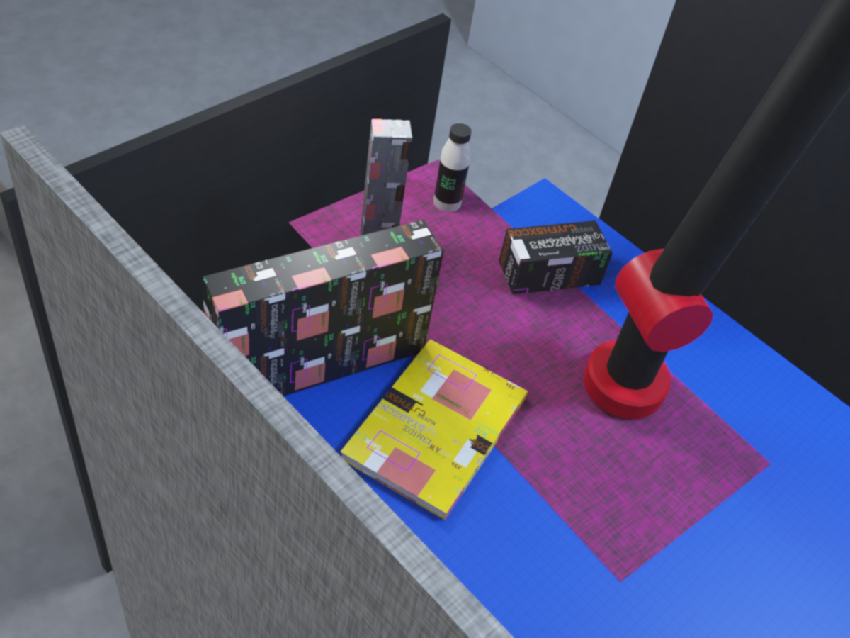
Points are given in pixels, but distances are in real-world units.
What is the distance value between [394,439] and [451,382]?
115 millimetres

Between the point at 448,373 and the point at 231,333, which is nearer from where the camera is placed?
the point at 231,333

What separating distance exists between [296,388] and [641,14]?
1887 mm

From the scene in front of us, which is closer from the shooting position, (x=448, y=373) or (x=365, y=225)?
(x=448, y=373)

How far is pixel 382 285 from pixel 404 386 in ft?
0.500

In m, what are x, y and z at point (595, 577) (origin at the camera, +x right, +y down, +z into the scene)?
(0.190, 0.288, 1.079)

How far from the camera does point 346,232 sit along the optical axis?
4.548 ft

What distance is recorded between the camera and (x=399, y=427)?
45.64 inches

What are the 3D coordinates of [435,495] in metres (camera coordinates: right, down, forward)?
(0.012, 0.202, 1.103)

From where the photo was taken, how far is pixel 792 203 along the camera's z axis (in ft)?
4.896

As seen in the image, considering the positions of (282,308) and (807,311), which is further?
(807,311)

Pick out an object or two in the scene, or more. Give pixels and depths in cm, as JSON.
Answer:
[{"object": "book", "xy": [434, 428], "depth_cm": 116.4}]

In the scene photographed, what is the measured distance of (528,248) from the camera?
1316 mm

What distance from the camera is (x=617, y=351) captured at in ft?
3.930

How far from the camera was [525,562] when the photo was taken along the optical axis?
108.0cm

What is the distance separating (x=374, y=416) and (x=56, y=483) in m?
1.102

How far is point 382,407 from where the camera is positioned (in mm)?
1175

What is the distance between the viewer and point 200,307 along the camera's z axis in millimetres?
1546
